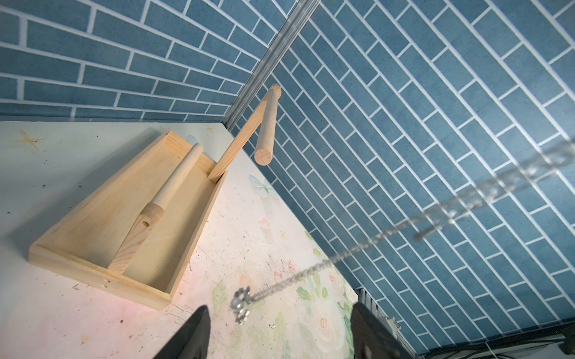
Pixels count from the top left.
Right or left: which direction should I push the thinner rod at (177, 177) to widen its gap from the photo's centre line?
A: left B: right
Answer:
A
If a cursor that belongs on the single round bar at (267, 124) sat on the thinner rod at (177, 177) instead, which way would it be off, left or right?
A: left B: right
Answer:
A
